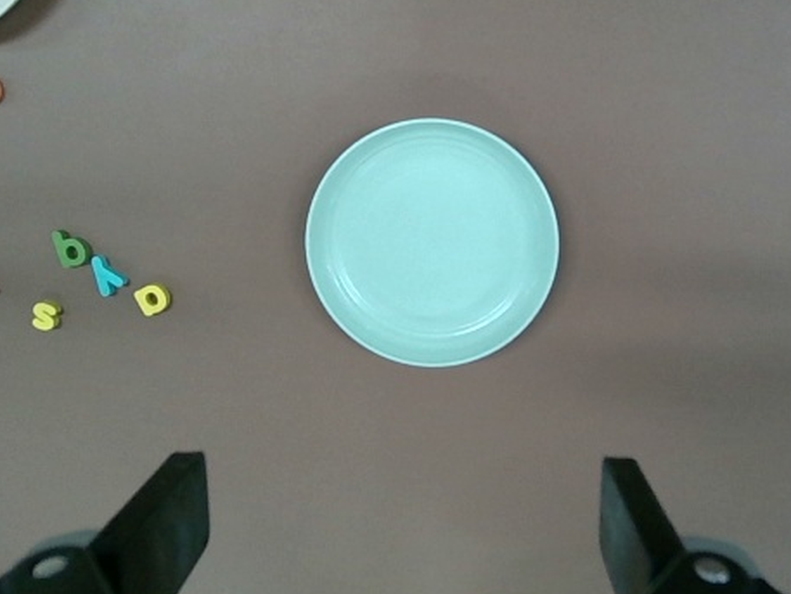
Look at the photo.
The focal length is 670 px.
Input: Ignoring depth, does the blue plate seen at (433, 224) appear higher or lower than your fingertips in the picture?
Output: In the picture, the blue plate seen at (433, 224) appears higher than the fingertips.
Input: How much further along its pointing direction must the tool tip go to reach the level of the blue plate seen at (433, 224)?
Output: Estimated 38.5 centimeters.
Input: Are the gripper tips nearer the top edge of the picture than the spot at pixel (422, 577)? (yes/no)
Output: Yes.
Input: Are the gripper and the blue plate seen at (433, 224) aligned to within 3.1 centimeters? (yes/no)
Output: yes
